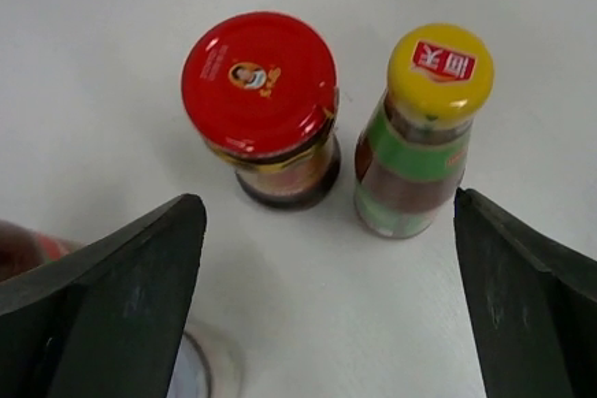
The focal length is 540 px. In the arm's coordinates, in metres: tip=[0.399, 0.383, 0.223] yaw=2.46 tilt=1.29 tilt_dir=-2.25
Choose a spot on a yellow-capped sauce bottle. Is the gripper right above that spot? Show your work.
Yellow-capped sauce bottle: at (410, 156)
Going straight down, the gripper lands at: (337, 294)
Error right in the picture ~ 0.029 m
Error up in the picture ~ 0.030 m
Picture right, in the arm's axes = (cos(yaw), sin(yaw)) = (cos(2.46), sin(2.46)) = (-0.777, 0.630)
Picture up, in the arm's axes = (-sin(yaw), cos(yaw)) = (-0.630, -0.777)
Move = error right * picture right + error up * picture up = 0.029 * (-0.777, 0.630) + 0.030 * (-0.630, -0.777) = (-0.041, -0.005) m
Goal = tip + move = (0.399, 0.383) + (-0.041, -0.005) = (0.358, 0.378) m
Length of the move = sqrt((-0.041)**2 + (-0.005)**2) = 0.041 m
Lined up (within 0.02 m)? 0.041 >= 0.02, so no
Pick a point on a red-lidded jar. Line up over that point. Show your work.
Red-lidded jar: at (258, 78)
Going straight down, the gripper lands at: (337, 294)
Error right in the picture ~ -0.031 m
Error up in the picture ~ 0.069 m
Picture right, in the arm's axes = (cos(yaw), sin(yaw)) = (cos(2.46), sin(2.46)) = (-0.777, 0.630)
Picture up, in the arm's axes = (-sin(yaw), cos(yaw)) = (-0.630, -0.777)
Move = error right * picture right + error up * picture up = -0.031 * (-0.777, 0.630) + 0.069 * (-0.630, -0.777) = (-0.019, -0.073) m
Goal = tip + move = (0.399, 0.383) + (-0.019, -0.073) = (0.380, 0.310) m
Length of the move = sqrt((-0.019)**2 + (-0.073)**2) = 0.075 m
Lined up to begin with (within 0.02 m)? 0.075 >= 0.02, so no
